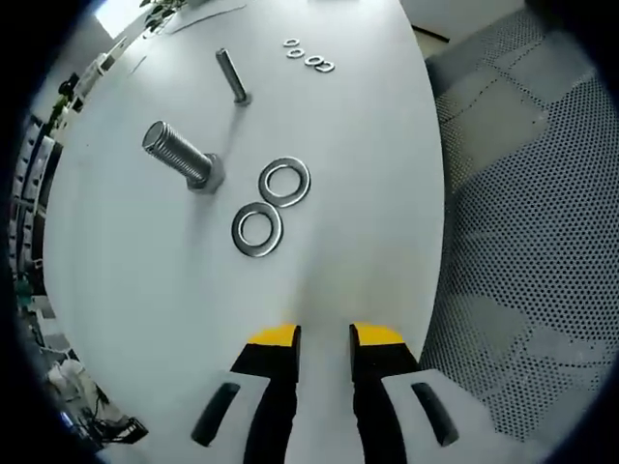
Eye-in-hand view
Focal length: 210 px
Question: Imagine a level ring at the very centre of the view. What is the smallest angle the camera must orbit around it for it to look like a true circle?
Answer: ~9 deg

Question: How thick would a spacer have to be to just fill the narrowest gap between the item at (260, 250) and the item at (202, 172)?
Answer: ~0.026 m

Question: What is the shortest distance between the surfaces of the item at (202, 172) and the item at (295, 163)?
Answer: ~0.028 m

